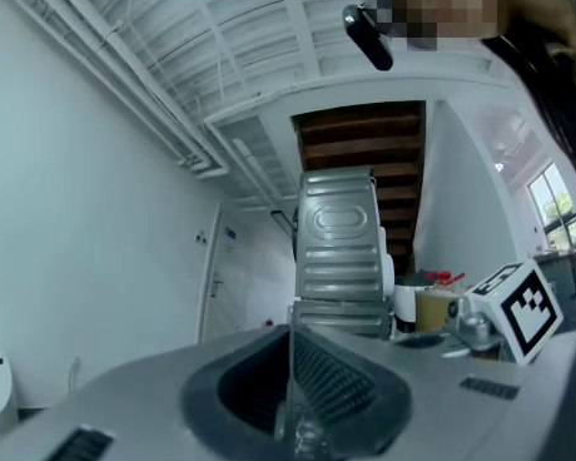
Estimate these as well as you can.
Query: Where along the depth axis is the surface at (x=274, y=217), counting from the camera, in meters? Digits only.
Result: 3.171
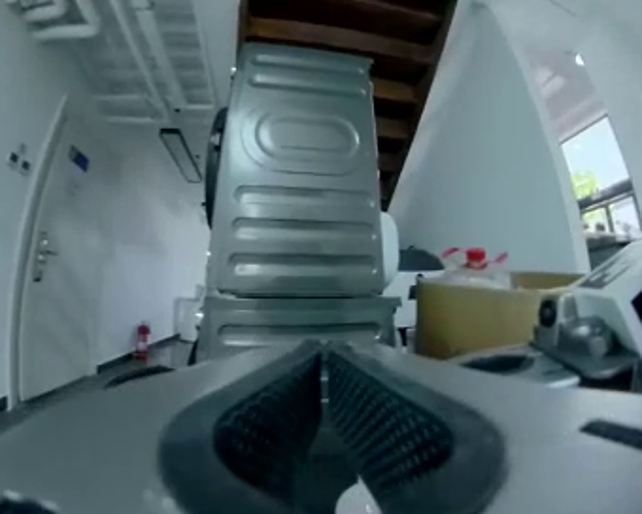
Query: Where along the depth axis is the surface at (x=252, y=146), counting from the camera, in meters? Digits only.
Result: 0.735
